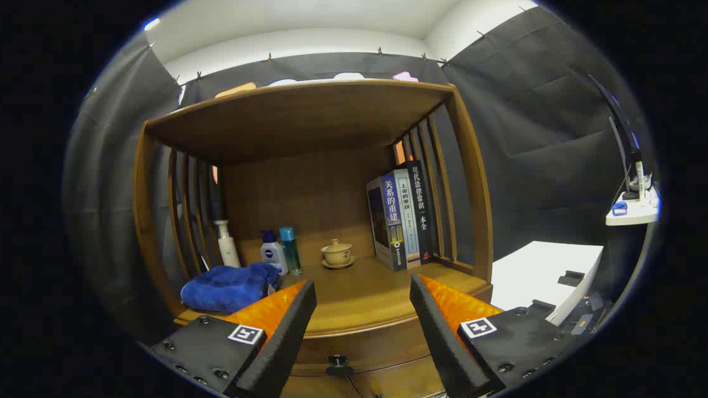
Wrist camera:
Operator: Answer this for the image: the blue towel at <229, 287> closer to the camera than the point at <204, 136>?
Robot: Yes.
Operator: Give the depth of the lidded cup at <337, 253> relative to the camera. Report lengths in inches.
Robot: 19.6 in.
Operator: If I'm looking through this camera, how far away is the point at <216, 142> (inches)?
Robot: 14.0 in.
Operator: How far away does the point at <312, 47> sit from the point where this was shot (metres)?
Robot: 1.030 m.
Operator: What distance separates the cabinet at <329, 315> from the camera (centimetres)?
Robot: 26.9 cm.
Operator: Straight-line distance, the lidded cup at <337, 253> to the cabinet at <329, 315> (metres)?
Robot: 0.234 m.
